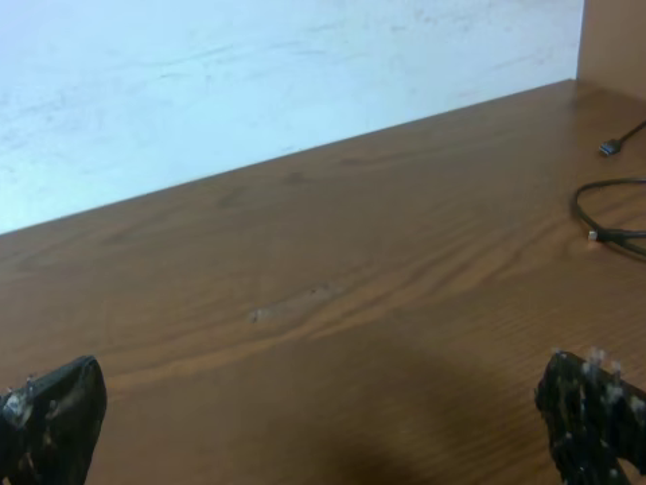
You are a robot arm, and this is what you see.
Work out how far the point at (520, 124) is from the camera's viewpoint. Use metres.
0.57
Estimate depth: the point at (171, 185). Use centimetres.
60
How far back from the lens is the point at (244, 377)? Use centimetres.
31
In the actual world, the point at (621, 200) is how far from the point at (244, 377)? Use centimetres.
37
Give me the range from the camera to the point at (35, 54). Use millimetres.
484
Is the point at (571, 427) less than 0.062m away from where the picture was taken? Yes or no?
no
